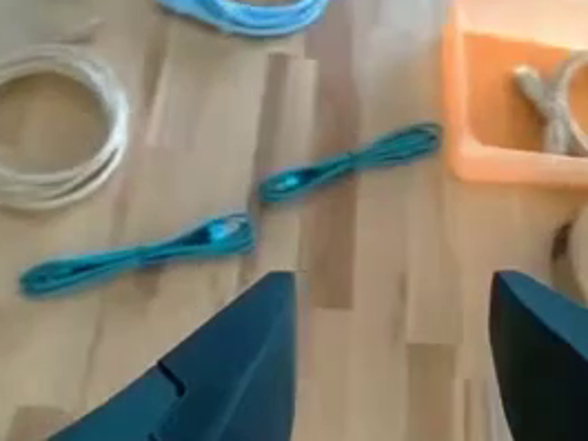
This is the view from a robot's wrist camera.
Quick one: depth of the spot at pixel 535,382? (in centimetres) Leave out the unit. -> 8.7
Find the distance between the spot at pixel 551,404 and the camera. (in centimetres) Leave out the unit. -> 8.2
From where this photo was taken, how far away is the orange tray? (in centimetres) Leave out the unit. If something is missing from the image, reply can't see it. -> 64.9
